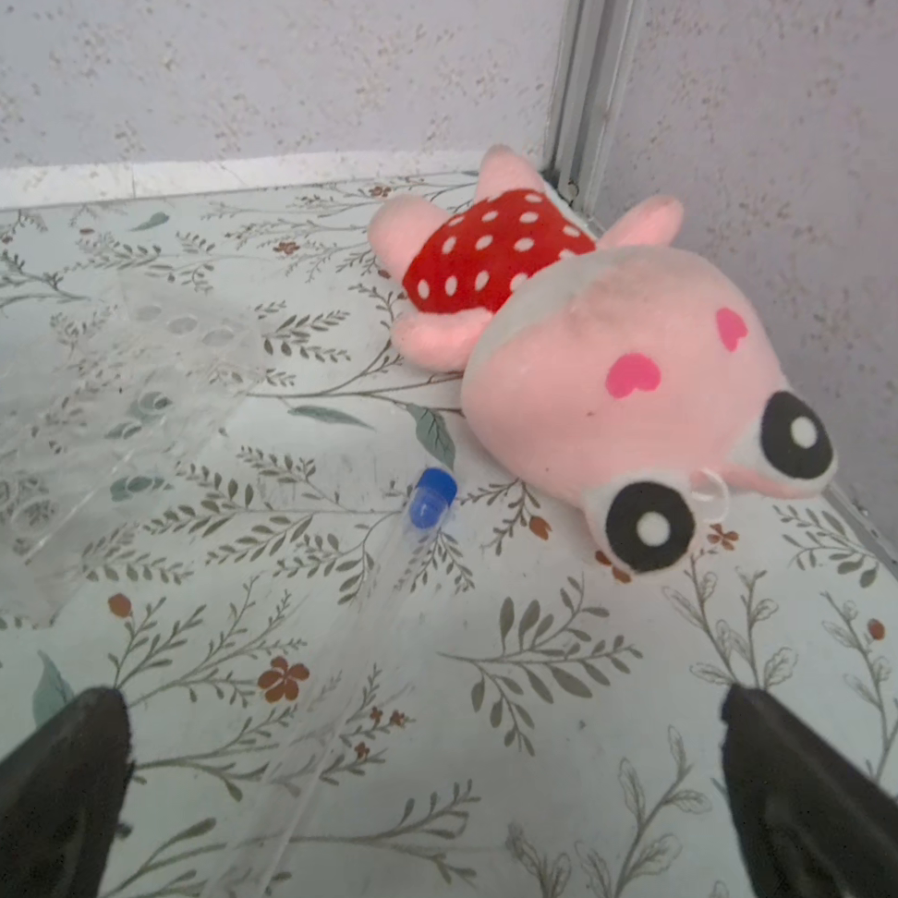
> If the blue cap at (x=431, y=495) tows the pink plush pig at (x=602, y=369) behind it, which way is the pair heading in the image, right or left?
left
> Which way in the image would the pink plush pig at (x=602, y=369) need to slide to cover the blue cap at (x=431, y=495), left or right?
left
